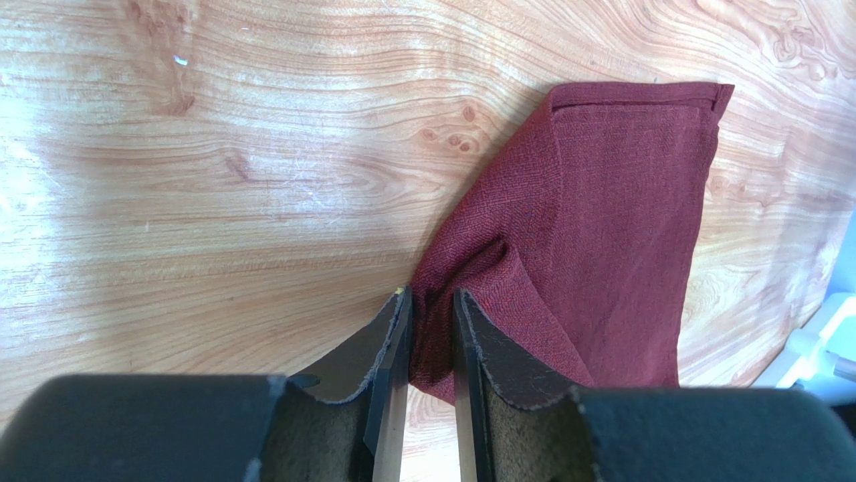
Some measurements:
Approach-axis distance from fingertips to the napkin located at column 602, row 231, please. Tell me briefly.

6.1 centimeters more.

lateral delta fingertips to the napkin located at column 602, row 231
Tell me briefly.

Maybe 8.3 centimeters to the right.

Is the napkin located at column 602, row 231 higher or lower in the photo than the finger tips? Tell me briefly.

In the photo, the napkin located at column 602, row 231 appears higher than the finger tips.

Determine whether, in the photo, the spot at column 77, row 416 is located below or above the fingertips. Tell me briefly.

The spot at column 77, row 416 appears below the fingertips in the photo.

